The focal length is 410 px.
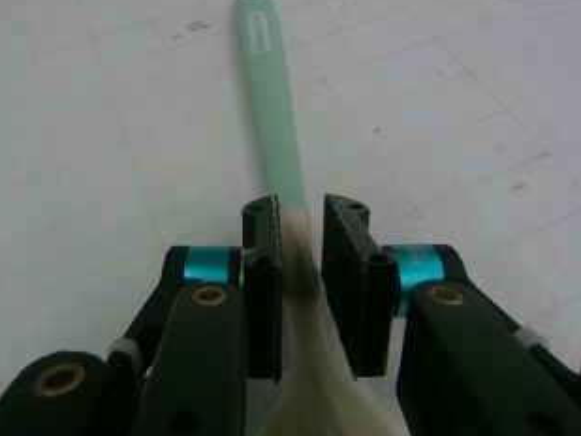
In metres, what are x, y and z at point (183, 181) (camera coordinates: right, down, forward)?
(-0.033, -0.011, 0.124)

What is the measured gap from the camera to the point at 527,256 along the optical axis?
11.4cm

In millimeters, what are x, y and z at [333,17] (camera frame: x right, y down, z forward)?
(17, -79, 161)

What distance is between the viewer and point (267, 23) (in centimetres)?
15.6

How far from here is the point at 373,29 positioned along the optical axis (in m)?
0.16

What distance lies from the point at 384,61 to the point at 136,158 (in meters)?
0.09

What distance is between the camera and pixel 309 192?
11.6 cm

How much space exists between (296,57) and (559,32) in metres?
0.10

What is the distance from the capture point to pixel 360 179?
4.92 inches

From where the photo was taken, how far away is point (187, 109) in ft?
0.45

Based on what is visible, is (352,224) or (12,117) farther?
(12,117)

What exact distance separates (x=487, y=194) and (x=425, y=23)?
3.06 inches

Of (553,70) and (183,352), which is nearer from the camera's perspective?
(183,352)

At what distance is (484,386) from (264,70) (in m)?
0.12

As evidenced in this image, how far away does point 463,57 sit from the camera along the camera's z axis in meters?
0.15

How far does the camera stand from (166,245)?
113 mm

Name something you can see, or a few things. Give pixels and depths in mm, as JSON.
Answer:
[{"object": "handle", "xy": [269, 83], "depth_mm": 141}]
